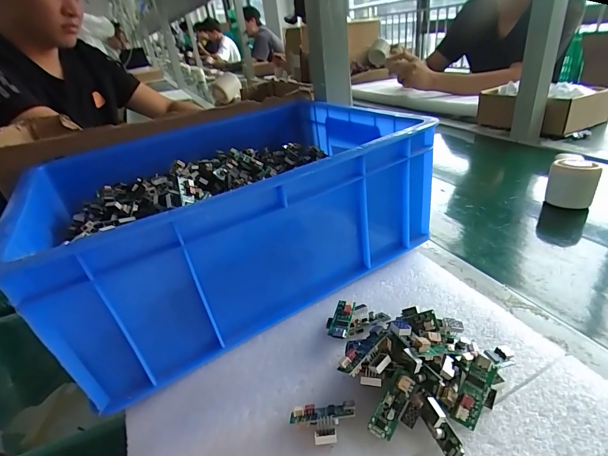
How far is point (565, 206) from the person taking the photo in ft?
1.456

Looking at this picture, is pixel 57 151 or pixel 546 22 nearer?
pixel 57 151

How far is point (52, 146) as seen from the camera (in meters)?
0.396

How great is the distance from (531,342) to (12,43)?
1.116 m

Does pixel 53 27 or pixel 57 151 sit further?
pixel 53 27

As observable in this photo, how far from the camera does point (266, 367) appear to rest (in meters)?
0.252

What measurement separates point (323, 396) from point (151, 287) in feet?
0.432

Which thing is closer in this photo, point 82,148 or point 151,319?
point 151,319

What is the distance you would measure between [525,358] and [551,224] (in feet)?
1.107

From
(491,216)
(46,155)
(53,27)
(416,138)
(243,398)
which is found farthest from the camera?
(53,27)

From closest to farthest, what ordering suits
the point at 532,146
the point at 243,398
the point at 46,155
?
1. the point at 243,398
2. the point at 46,155
3. the point at 532,146

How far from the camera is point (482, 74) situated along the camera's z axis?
3.225 feet

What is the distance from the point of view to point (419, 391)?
0.657 ft

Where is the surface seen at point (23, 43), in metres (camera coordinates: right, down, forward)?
(-0.633, -0.419, 0.824)

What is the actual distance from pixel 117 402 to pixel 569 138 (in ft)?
2.744

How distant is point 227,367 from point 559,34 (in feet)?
2.364

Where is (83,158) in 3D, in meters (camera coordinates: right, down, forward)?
(-0.238, -0.075, 0.388)

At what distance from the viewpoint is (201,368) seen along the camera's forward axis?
262 millimetres

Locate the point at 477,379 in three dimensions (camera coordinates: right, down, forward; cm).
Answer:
(10.2, 8.9, 19.3)

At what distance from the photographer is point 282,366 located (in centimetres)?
25.1

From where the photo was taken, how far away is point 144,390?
247mm

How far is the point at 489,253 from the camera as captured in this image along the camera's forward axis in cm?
38.5
